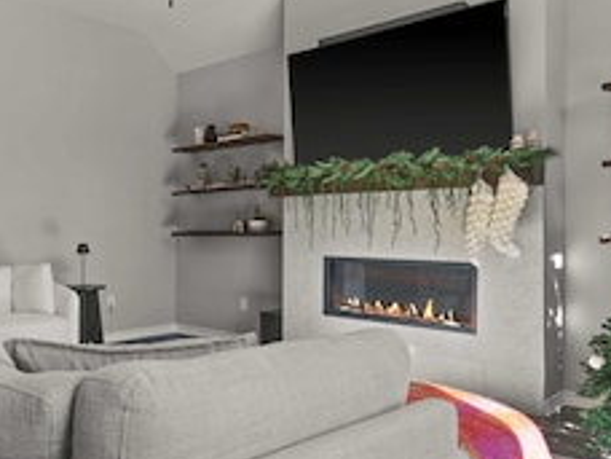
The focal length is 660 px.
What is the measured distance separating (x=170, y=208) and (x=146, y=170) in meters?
0.47

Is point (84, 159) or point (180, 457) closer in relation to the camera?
point (180, 457)

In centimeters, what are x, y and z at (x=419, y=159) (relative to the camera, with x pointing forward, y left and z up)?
(449, -65, 41)

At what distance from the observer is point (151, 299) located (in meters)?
6.42

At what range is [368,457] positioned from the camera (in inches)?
43.3

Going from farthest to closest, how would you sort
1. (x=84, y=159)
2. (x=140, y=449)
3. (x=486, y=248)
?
(x=84, y=159)
(x=486, y=248)
(x=140, y=449)

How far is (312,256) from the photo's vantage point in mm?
5184

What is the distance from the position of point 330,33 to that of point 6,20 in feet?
8.44

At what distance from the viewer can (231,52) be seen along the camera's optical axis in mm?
6344

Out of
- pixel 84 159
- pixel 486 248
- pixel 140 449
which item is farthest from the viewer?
pixel 84 159

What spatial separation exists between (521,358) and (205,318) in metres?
3.19

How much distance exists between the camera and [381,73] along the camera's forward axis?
4813 millimetres

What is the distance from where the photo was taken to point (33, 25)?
539cm

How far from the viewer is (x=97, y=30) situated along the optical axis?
596cm

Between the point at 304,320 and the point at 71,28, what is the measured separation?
10.6 feet

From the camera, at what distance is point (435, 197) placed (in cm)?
463

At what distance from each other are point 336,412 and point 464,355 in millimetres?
3450

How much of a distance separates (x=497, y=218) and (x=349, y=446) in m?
3.33

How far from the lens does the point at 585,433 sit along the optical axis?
12.3ft

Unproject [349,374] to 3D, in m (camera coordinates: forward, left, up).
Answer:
(1.20, -0.07, -0.26)

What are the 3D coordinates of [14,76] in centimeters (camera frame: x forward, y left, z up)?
(524, 242, 125)

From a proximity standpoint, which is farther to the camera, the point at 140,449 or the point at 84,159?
the point at 84,159

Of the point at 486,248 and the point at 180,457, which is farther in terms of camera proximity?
the point at 486,248
